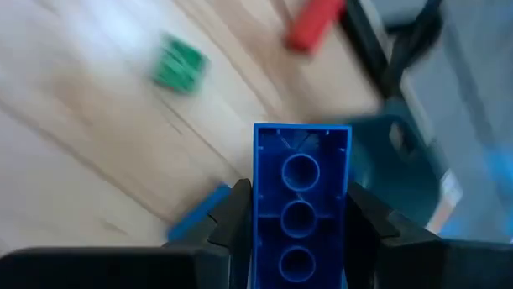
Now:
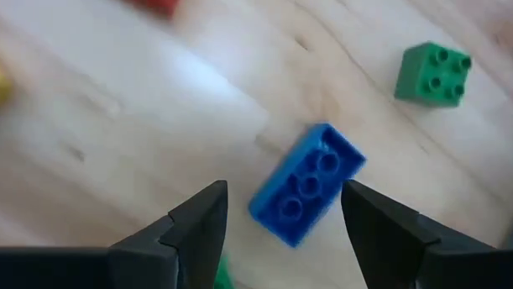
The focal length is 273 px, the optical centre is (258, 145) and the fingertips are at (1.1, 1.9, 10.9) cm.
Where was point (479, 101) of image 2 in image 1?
[229, 95]
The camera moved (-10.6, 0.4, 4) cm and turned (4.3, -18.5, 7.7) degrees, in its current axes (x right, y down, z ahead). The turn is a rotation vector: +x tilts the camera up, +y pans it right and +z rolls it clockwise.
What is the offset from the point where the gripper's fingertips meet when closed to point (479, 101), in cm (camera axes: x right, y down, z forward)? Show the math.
Same point in image 1: (229, 95)
Lens distortion: small
Corrected for the turn = (229, 95) rotated by (-4.3, 18.5, -7.7) degrees = (313, 114)
Disparity in x = 313 - 479 = -166 px
Pixels from centre = 313 - 258 = 55 px
Depth = (focal length * move right - pixels from centre * move ahead) / disparity = (273 * (-10.6) - 55 * 4) / (-166) = (-2893.8 - 220) / (-166) = -3113.8 / (-166) = 18.8 cm
Right of the camera ≈ 15.5 cm
Down from the camera ≈ -3.1 cm
Offset = (right, down, depth) - fingertips = (15.5, -3.1, 18.8) - (1.1, 1.9, 10.9) = (14.4, -5.0, 7.9) cm
Would the fingertips close on that exact spot? no
